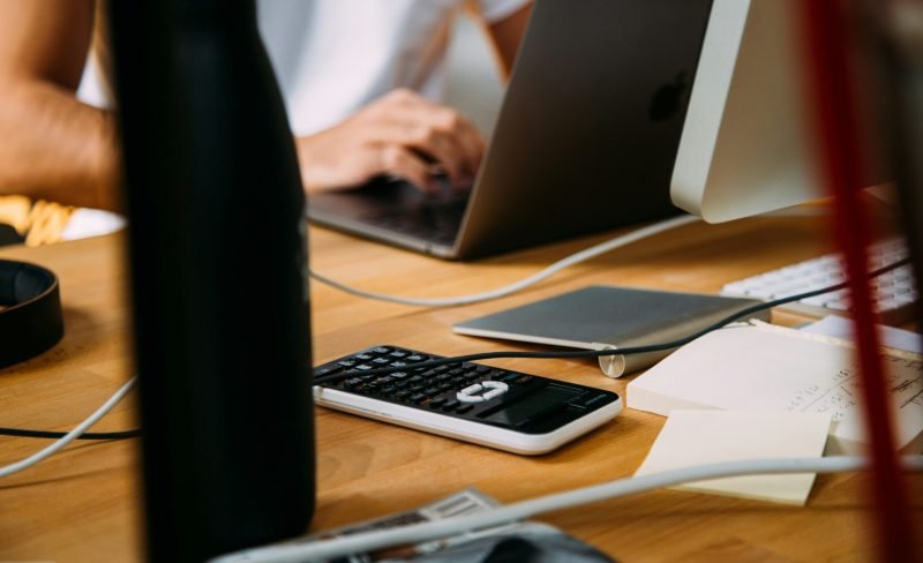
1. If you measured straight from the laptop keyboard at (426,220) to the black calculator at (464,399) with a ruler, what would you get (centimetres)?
46.3 centimetres
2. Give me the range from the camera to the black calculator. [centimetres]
84.0 centimetres
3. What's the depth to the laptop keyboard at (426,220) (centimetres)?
128.7 centimetres
